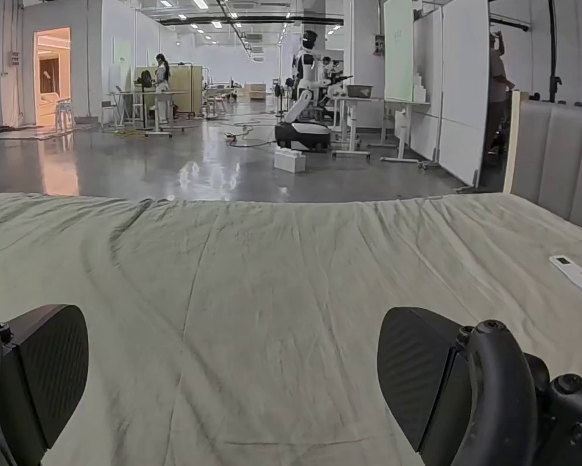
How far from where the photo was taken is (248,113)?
6.312 m

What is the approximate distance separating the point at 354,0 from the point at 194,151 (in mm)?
3895

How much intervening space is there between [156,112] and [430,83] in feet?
14.158

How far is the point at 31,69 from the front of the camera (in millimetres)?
4948

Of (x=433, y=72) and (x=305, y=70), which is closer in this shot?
(x=433, y=72)

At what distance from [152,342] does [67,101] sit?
21.790ft

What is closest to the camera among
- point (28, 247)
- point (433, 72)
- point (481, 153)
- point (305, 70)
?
point (28, 247)

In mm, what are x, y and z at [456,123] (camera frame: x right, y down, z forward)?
(1643, -964, 2904)

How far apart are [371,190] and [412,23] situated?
2.170m

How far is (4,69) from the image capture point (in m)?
4.433

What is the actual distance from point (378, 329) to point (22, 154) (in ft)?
16.703

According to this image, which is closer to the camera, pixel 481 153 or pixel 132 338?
pixel 132 338

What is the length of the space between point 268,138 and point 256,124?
1.261 m

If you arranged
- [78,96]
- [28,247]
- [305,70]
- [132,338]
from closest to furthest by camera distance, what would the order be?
[132,338] → [28,247] → [305,70] → [78,96]

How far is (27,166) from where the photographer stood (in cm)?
307.5

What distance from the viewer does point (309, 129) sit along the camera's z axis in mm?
3966

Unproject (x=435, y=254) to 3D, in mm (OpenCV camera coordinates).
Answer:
(329, 61, 731)

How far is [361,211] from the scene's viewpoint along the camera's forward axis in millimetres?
975

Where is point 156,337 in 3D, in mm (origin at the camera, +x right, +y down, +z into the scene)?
(-187, 160, 454)

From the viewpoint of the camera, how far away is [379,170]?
135.16 inches

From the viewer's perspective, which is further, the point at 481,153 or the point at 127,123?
the point at 127,123

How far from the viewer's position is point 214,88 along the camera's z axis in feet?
20.350

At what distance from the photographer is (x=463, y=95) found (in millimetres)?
2696
